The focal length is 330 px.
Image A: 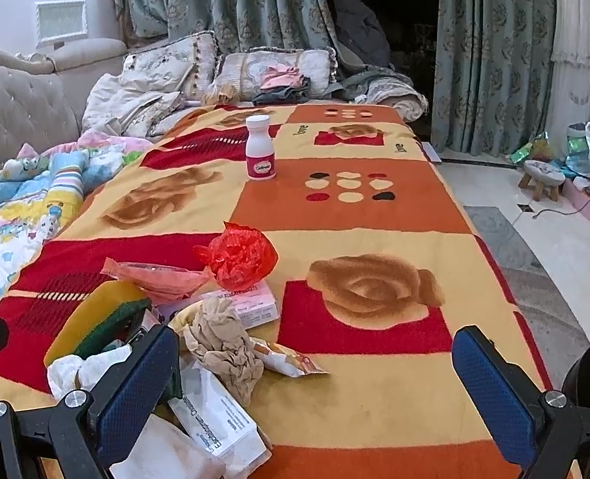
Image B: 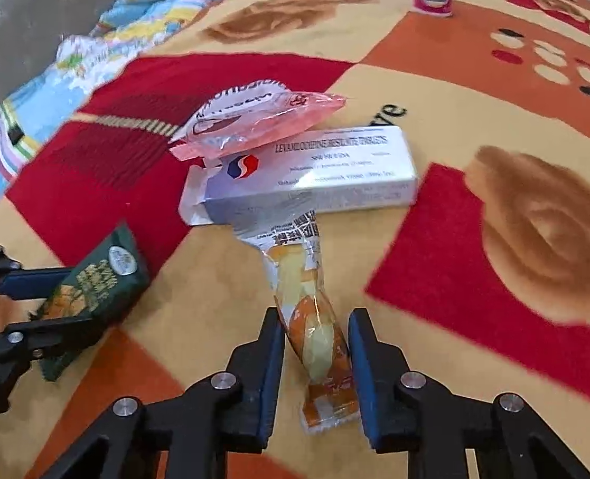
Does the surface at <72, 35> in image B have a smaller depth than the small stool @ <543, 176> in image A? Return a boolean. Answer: true
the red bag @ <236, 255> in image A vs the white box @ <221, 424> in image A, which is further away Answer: red bag
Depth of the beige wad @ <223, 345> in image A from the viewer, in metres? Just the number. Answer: 0.212
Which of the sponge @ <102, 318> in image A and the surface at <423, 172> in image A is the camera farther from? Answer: surface at <423, 172> in image A
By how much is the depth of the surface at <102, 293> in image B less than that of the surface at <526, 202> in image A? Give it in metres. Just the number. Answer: 1.270
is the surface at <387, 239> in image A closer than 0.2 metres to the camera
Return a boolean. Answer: false
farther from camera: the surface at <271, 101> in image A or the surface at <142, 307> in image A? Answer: surface at <271, 101> in image A
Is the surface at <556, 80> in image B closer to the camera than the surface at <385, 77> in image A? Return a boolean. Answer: true
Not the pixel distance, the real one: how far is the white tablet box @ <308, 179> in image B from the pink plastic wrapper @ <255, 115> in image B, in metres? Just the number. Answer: 0.046
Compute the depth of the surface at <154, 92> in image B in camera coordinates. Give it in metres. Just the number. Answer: 0.285
